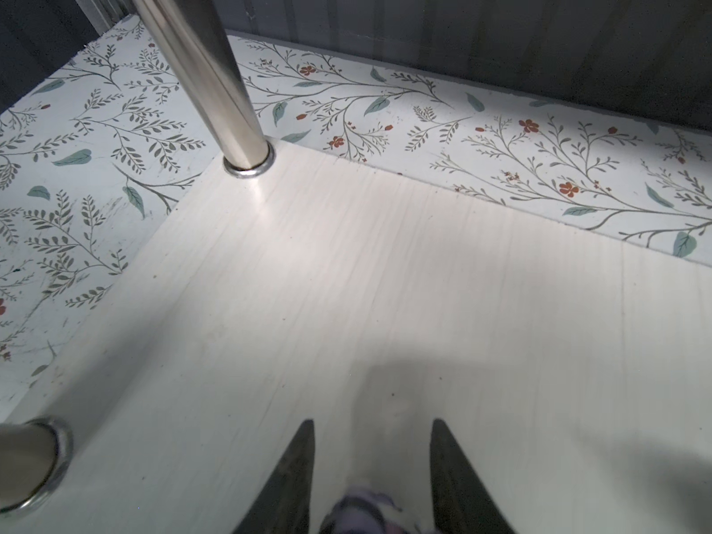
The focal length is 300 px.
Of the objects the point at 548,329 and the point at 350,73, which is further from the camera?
the point at 350,73

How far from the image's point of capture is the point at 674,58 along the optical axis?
262 mm

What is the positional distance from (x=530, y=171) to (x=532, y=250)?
14.3 cm

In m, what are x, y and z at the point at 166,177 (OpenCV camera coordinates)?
(-0.164, -0.072, 0.271)

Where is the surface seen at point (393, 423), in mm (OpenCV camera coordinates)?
(15, 58, 119)

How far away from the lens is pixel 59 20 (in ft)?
1.324

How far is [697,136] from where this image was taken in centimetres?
26.7

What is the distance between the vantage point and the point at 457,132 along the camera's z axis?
28.2cm

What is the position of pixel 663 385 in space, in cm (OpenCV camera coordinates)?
(13.0, 4.7, 11.9)

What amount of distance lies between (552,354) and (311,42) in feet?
1.389

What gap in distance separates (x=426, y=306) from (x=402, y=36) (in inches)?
13.04

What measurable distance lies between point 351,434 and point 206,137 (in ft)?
0.927

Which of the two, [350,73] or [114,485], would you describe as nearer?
[114,485]

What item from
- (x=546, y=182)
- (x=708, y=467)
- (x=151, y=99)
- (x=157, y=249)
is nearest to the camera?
(x=708, y=467)

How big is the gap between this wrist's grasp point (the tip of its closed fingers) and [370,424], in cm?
2.6

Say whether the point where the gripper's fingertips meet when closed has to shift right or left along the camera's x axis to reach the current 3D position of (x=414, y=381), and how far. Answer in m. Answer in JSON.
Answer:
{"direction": "right", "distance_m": 0.020}

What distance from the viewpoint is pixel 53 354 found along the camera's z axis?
207 mm

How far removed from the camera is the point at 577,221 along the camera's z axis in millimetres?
232

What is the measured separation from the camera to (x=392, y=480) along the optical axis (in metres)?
0.110

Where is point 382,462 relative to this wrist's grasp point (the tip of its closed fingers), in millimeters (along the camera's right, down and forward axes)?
(6, 18, 19)

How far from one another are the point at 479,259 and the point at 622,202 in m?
0.190

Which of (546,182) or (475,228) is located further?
(546,182)

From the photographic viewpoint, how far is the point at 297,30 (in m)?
0.382

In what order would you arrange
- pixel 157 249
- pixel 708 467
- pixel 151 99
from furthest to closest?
1. pixel 151 99
2. pixel 157 249
3. pixel 708 467

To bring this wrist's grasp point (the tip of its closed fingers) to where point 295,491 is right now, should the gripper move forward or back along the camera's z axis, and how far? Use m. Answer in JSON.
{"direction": "back", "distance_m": 0.025}

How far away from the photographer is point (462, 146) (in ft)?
0.896

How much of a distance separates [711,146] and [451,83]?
0.249 m
